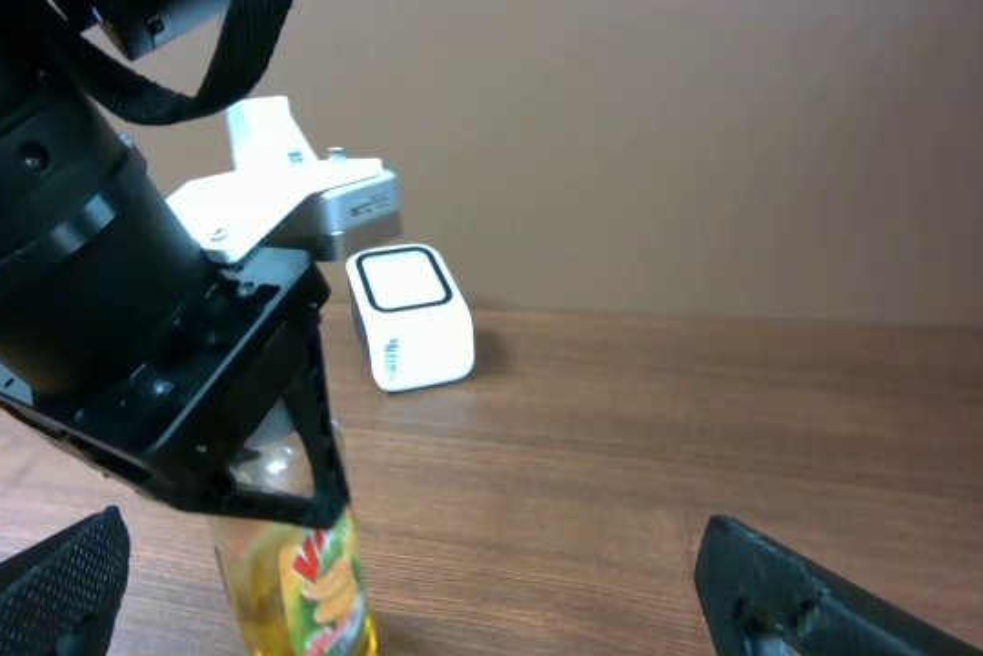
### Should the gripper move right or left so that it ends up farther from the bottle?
Right

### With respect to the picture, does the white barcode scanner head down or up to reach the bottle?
Down

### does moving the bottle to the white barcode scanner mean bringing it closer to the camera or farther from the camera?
Farther

